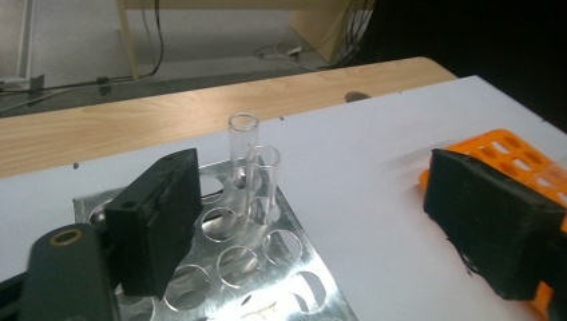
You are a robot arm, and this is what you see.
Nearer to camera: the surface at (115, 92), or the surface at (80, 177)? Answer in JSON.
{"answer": "surface at (80, 177)"}
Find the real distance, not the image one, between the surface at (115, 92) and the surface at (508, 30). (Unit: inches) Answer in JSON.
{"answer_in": 62.3}
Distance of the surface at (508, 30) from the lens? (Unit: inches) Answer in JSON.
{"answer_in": 37.8}
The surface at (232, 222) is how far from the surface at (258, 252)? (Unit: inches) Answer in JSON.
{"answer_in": 0.8}
